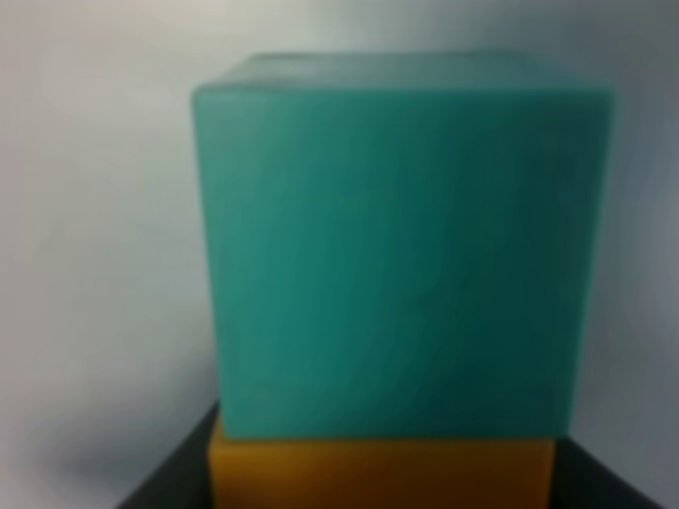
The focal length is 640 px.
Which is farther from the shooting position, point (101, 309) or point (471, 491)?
point (101, 309)

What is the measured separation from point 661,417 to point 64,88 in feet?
0.350

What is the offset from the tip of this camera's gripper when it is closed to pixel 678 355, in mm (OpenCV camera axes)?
(61, -12, 5)

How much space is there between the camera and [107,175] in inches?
4.28

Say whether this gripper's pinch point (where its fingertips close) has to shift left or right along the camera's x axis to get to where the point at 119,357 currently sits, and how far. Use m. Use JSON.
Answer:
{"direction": "left", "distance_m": 0.046}

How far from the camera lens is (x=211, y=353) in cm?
12.2

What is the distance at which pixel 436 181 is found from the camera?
70 millimetres

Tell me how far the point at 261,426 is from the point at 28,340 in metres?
0.061

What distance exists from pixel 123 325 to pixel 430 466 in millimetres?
64

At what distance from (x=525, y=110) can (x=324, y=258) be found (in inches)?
1.07

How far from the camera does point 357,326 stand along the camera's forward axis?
3.05 inches

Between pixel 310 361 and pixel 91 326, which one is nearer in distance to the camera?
pixel 310 361

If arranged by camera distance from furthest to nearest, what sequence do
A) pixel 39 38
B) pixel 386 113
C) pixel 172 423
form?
pixel 172 423 → pixel 39 38 → pixel 386 113

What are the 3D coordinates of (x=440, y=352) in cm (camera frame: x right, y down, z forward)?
(1.3, 1.2, 7.9)

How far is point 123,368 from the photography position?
12.3cm

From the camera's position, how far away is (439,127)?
2.68 inches

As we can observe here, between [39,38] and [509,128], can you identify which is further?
[39,38]

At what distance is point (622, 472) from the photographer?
0.353ft

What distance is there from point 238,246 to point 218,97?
17 mm

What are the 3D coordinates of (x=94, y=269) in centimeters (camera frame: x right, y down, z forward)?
(-4.3, 0.2, 11.5)

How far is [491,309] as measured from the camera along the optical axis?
0.077 m

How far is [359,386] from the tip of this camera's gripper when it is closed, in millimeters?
41

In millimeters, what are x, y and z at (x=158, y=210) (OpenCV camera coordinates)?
(-31, -8, 111)

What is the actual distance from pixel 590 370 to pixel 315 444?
0.067m

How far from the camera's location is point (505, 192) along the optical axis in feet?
0.235

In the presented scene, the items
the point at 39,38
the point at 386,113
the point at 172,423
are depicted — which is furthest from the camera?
the point at 172,423
